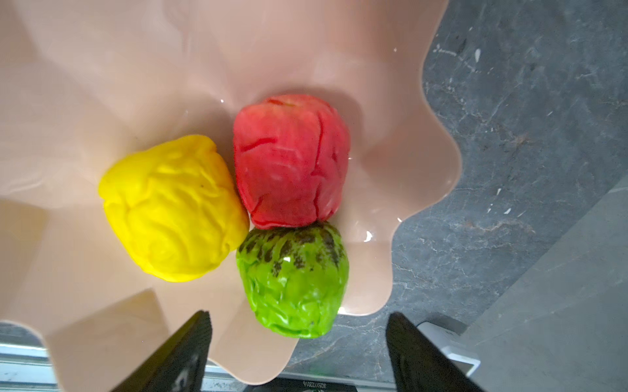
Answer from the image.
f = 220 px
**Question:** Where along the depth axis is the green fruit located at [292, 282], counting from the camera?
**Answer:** around 10.3 centimeters

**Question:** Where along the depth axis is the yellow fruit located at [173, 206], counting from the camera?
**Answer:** around 9.5 centimeters

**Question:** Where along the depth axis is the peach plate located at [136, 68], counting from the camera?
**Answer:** around 10.8 centimeters

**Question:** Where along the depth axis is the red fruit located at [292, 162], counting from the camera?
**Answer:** around 9.8 centimeters

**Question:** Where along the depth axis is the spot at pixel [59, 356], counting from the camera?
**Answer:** around 11.3 centimeters

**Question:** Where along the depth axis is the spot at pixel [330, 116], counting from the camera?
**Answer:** around 10.6 centimeters

